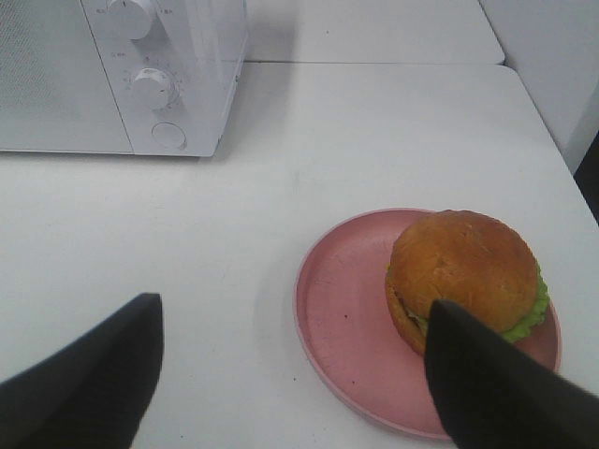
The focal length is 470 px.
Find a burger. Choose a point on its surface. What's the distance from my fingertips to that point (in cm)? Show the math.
Where the fingertips would meet: pixel (299, 328), depth ≈ 12.0 cm
Burger: pixel (463, 267), depth ≈ 31.2 cm
Forward = object depth - fingertip depth = 31.2 - 12.0 = 19.2 cm
Right of the fingertips ≈ 10.9 cm
Down from the fingertips ≈ 0.9 cm
Straight-line distance = √(forward² + right² + down²) = √(19.2² + 10.9² + 0.9²) = 22.1 cm
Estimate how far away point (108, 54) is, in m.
0.444
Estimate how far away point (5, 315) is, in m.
0.412
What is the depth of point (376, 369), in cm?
36.4
